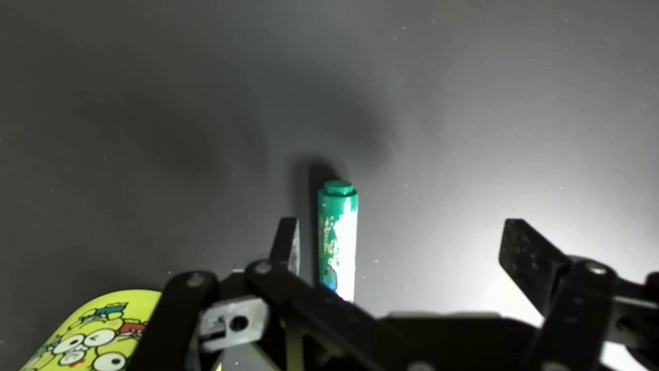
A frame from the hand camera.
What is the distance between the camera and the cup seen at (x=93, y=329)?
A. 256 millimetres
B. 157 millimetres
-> B
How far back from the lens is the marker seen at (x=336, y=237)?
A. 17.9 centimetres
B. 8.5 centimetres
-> A
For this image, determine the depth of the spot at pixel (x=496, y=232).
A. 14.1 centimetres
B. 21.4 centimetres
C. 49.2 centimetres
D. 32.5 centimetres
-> B
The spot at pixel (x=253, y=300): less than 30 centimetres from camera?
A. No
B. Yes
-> B
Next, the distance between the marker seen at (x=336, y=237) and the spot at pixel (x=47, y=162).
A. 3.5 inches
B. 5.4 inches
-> B
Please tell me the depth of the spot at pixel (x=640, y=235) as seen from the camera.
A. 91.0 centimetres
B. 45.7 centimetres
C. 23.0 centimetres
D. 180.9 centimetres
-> C
